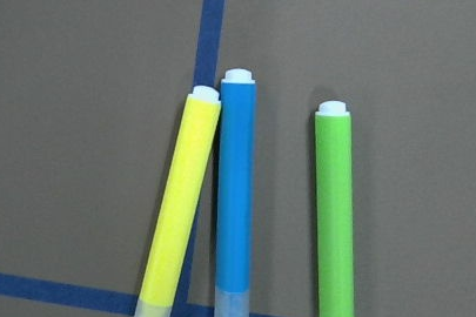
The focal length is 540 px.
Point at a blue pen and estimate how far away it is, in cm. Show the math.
Location: (236, 191)
Endpoints: (216, 217), (251, 218)
Span in the image = sqrt((251 - 216)^2 + (218 - 217)^2) = 35 px
Physical span ≈ 1.5 cm
Distance from the camera = focal length * physical span / span in the image = 540 * 1.5 / 35 = 23.1 cm
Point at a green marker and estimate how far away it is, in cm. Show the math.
Location: (334, 208)
Endpoints: (317, 233), (353, 233)
Span in the image = 353 - 317 = 36 px
Physical span ≈ 1.5 cm
Distance from the camera = focal length * physical span / span in the image = 540 * 1.5 / 36 = 22.5 cm
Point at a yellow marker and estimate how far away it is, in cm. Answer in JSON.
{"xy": [179, 203], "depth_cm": 22.9}
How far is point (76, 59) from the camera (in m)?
0.243
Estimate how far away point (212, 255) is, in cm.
23.9
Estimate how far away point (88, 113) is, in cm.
24.3
